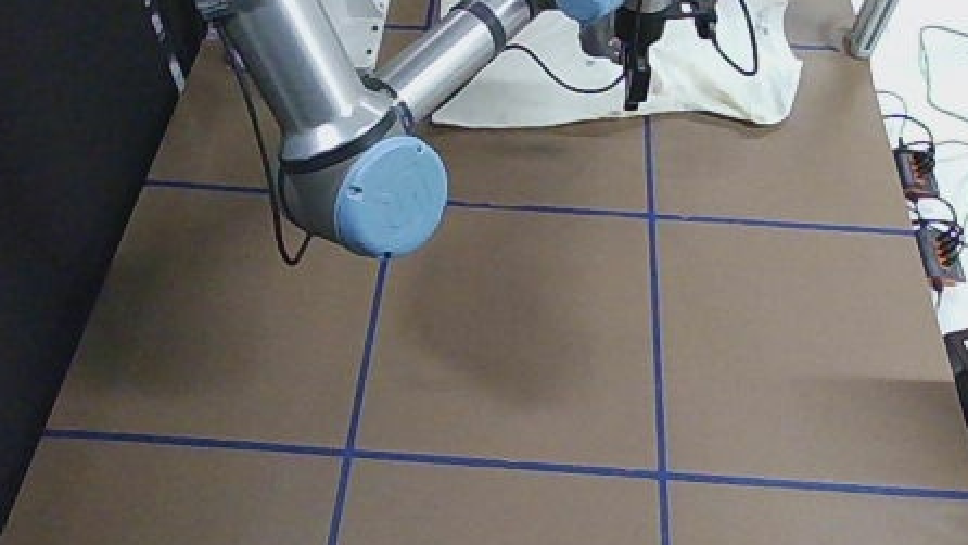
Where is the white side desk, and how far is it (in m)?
(958, 40), 1.618 m
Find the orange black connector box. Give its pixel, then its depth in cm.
(914, 166), 138.0 cm
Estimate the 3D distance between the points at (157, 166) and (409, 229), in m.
0.73
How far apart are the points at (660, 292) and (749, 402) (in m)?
0.20
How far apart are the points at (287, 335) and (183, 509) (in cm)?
25.5
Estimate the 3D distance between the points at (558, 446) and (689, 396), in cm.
18.9
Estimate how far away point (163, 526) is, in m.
0.97
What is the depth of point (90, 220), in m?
1.22
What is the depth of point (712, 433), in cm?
104.1
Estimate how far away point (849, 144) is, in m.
1.32
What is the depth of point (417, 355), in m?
1.10
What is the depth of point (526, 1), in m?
0.98
